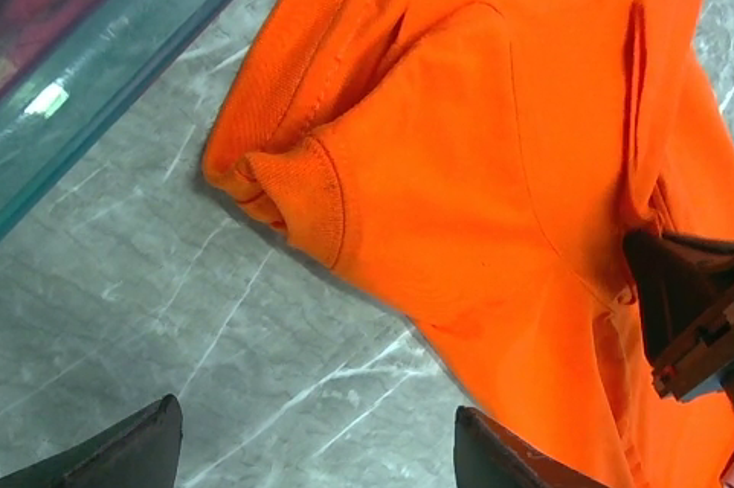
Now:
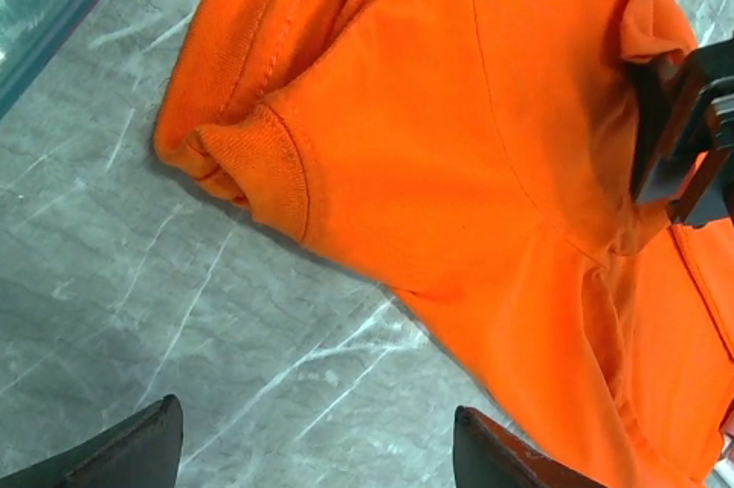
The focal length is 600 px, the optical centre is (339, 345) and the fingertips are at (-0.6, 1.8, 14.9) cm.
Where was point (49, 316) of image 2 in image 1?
[96, 315]
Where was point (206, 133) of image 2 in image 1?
[255, 160]
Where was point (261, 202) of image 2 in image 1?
[299, 227]
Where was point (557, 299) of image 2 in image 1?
[570, 340]
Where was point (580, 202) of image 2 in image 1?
[596, 250]
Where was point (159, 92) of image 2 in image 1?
[216, 113]
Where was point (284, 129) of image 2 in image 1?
[329, 161]
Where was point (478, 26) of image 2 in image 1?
[514, 75]
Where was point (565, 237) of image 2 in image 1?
[580, 282]
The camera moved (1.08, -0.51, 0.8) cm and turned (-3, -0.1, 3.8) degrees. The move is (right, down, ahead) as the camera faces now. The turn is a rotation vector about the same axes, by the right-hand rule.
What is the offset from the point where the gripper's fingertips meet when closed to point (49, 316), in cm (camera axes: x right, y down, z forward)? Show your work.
In image 1: (96, 315)
Lens distortion: small
With the camera's turn undone = (96, 315) rotated by (3, 0.1, -3.8) degrees = (94, 300)
Parallax in x = 94 - 49 = 45 px
Pixels from centre = 94 - 339 = -245 px
Depth = (focal length * move right - pixels from centre * move ahead) / parallax = (600 * 1.08 - (-245) * 0.8) / 45 = (648 - (-196)) / 45 = 844 / 45 = 18.8 cm
Right of the camera = (x - centre x) * depth / focal length = (49 - 339) * 18.8 / 600 = -9.1 cm
Down from the camera = (y - centre y) * depth / focal length = (316 - 345) * 18.8 / 600 = -0.9 cm
Offset = (right, down, depth) - fingertips = (-9.1, -0.9, 18.8) - (-0.6, 1.8, 14.9) = (-8.5, -2.7, 3.9) cm
Would the fingertips close on that exact spot? no
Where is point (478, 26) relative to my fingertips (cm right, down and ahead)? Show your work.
In image 1: (514, 75)
Lens distortion: small
With the camera's turn undone = (514, 75) rotated by (3, 0.1, -3.8) degrees = (500, 25)
Parallax in x = 500 - 478 = 22 px
Pixels from centre = 500 - 339 = 161 px
Depth = (focal length * move right - pixels from centre * move ahead) / parallax = (600 * 1.08 - 161 * 0.8) / 22 = (648 - 128.8) / 22 = 519.2 / 22 = 23.6 cm
Right of the camera ~ 5.5 cm
Down from the camera ~ -12.7 cm
Offset = (right, down, depth) - fingertips = (5.5, -12.7, 23.6) - (-0.6, 1.8, 14.9) = (6.1, -14.5, 8.7) cm
Would the fingertips close on that exact spot? no
